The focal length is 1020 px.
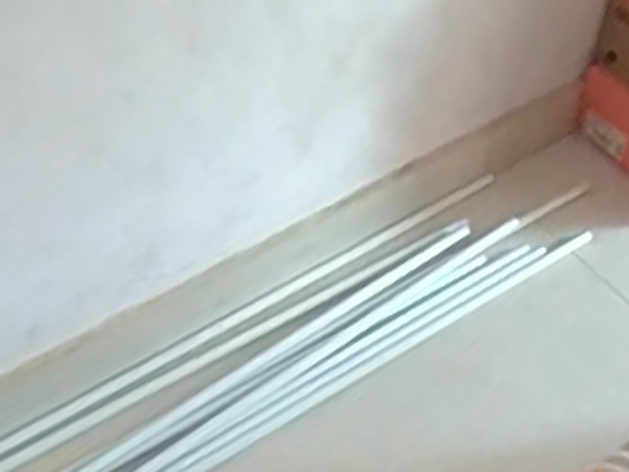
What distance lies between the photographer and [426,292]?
50.10 inches

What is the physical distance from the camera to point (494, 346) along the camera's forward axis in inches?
47.93

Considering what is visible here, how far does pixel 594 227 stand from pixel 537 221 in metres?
0.080

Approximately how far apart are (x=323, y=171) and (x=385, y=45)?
0.168 metres

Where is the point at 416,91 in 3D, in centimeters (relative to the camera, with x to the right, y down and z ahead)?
(12.4, -17.6, 124.1)

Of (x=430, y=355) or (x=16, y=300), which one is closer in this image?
(x=16, y=300)

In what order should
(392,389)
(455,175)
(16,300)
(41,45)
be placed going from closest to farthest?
(41,45) < (16,300) < (392,389) < (455,175)

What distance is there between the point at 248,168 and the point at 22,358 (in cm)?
31.1

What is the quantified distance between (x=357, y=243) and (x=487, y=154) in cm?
23.1

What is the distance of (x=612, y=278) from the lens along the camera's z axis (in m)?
1.288

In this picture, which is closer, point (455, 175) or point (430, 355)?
point (430, 355)

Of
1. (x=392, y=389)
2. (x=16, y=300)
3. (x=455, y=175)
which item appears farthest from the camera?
(x=455, y=175)

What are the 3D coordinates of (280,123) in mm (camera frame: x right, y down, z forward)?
(-36, -121, 1111)

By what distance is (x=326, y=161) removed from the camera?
1201 millimetres

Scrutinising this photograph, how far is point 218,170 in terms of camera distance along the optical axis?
43.33 inches

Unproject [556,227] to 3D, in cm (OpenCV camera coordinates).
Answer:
(32.3, -1.2, 134.2)

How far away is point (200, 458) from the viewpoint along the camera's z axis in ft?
3.690

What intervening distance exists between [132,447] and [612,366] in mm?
560

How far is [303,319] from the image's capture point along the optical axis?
4.082 ft

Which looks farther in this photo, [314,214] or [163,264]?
[314,214]

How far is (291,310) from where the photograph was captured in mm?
1252

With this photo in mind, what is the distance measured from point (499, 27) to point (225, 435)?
597 mm

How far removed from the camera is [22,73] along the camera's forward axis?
0.936 metres
